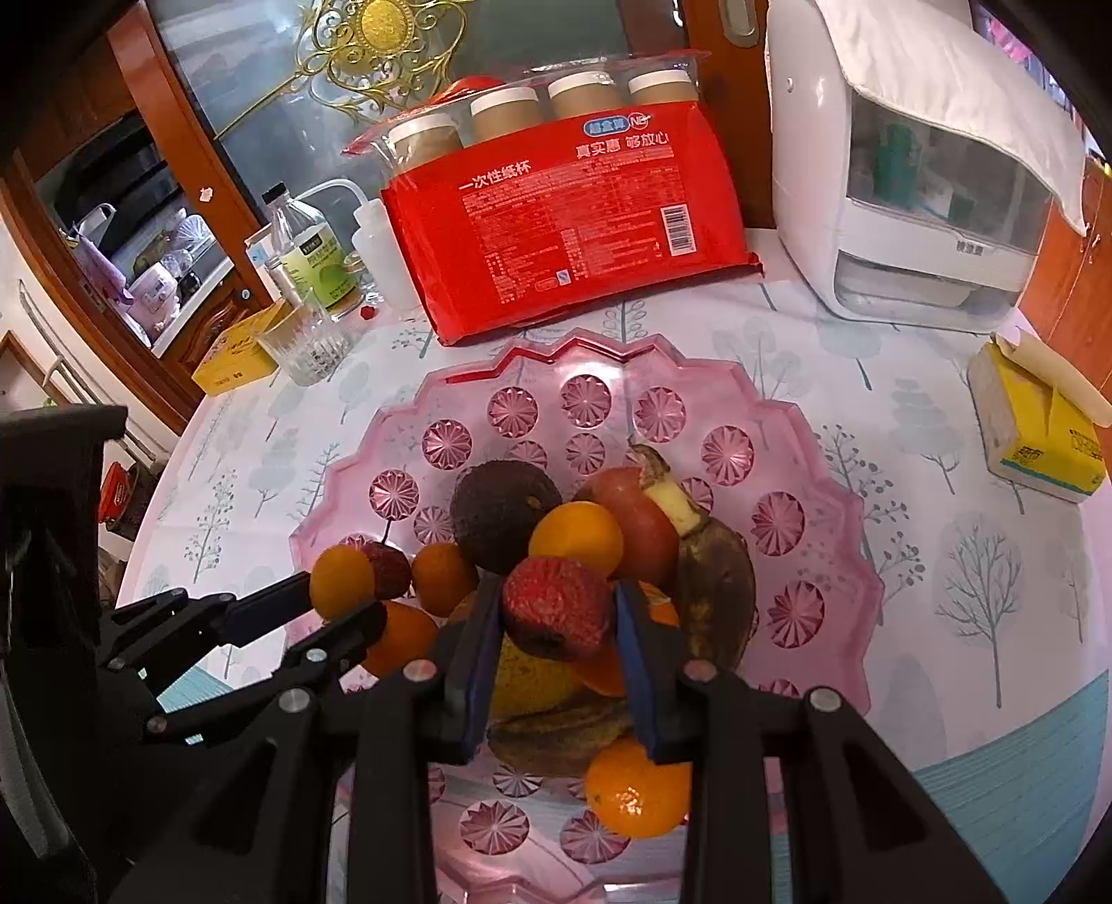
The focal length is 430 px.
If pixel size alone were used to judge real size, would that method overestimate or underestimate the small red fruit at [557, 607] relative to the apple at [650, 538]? Overestimate
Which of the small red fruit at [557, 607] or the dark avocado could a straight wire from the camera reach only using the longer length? The dark avocado
